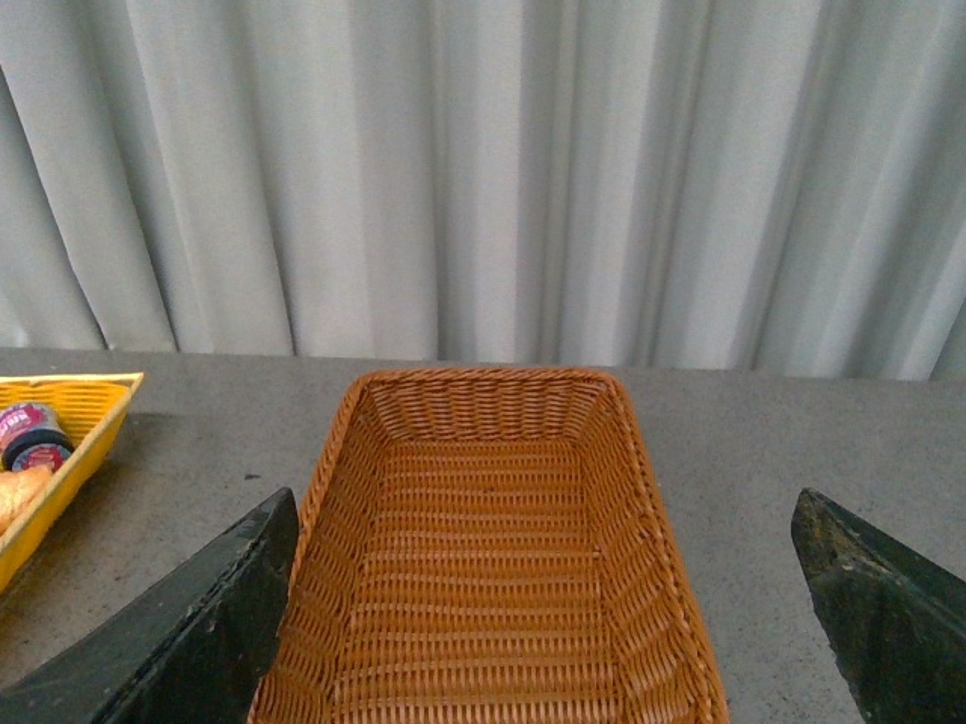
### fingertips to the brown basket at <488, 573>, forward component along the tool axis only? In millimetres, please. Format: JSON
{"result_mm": 219}

